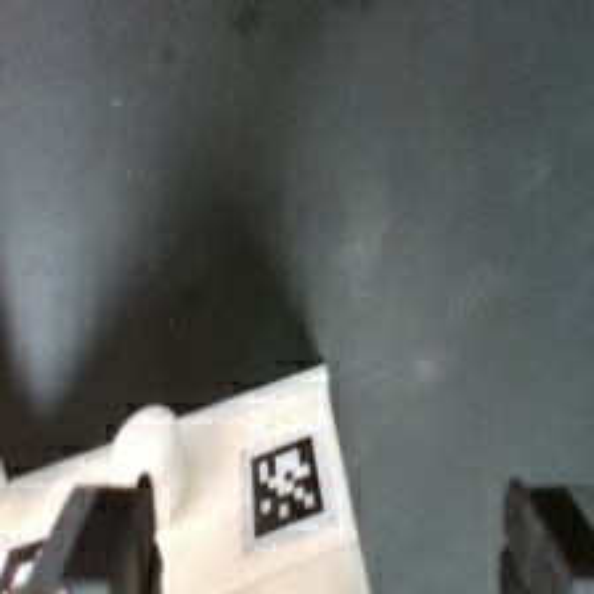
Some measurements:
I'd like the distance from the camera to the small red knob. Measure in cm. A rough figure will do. I don't see a small red knob.
Please compute the straight-line distance between point (391, 404) and the round knob at (147, 433). Measure in cm. A rough figure will do. 9 cm
